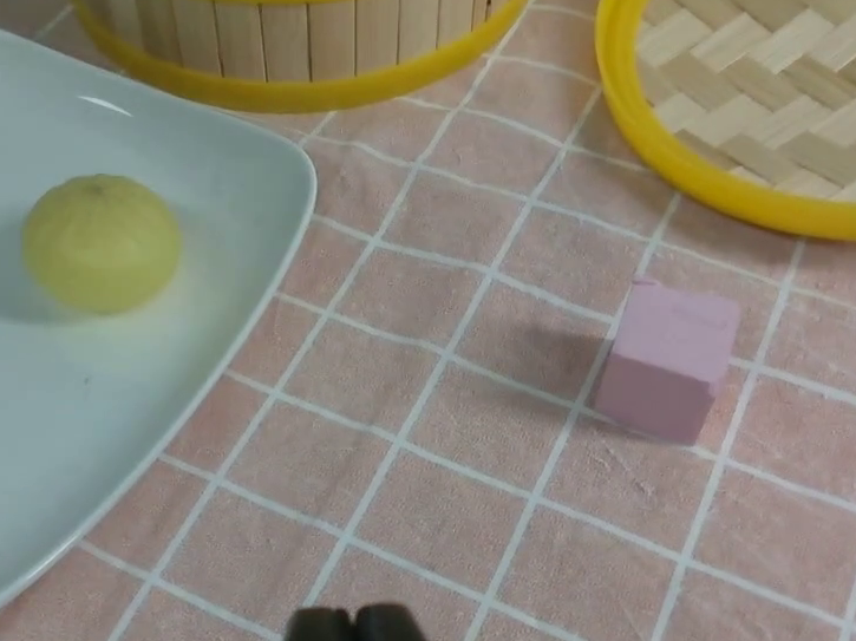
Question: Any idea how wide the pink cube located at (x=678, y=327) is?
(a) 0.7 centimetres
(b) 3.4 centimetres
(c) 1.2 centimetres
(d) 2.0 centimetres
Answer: (b)

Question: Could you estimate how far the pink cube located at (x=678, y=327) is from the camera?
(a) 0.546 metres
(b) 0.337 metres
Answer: (b)

